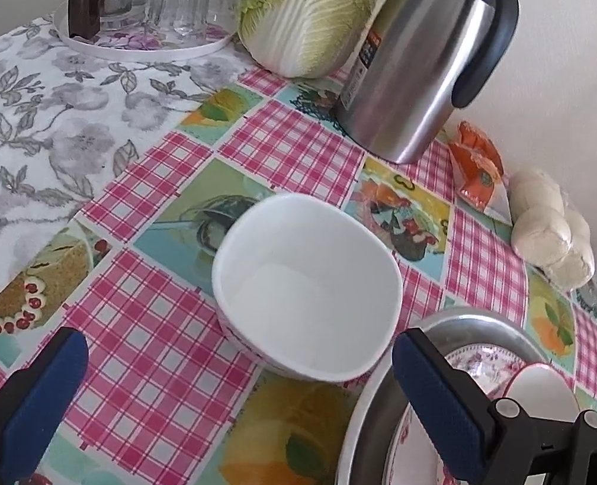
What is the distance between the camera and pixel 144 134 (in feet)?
0.99

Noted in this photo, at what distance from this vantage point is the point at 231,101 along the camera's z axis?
1.196 ft

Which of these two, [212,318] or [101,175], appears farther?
[101,175]

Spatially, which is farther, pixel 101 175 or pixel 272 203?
pixel 101 175

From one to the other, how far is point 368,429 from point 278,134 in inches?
11.15

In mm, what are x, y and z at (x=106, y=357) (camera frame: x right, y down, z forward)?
(-115, 73, 193)

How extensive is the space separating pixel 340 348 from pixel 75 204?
22.0 cm

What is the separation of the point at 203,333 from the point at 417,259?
0.21 m

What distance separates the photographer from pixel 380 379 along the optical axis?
18.6cm

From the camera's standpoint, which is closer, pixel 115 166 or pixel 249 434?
pixel 249 434

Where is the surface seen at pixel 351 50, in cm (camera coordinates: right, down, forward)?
(7.3, -23.3, 40.0)

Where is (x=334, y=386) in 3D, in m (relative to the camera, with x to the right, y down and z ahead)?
(0.027, 0.100, 0.239)

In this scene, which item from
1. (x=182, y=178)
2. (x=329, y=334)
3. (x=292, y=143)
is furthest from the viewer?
(x=292, y=143)

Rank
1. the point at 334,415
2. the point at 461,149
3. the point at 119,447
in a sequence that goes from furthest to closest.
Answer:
the point at 461,149
the point at 334,415
the point at 119,447

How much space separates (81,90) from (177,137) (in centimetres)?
12.9

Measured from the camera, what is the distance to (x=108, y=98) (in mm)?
313

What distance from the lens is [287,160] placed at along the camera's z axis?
13.39 inches

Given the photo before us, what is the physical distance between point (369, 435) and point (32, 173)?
0.31 metres

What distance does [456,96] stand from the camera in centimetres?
28.7

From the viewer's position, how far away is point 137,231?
0.25 m

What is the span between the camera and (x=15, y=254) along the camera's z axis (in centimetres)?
20.0

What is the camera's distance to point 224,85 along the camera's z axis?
0.38 metres

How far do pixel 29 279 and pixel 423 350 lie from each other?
237 mm
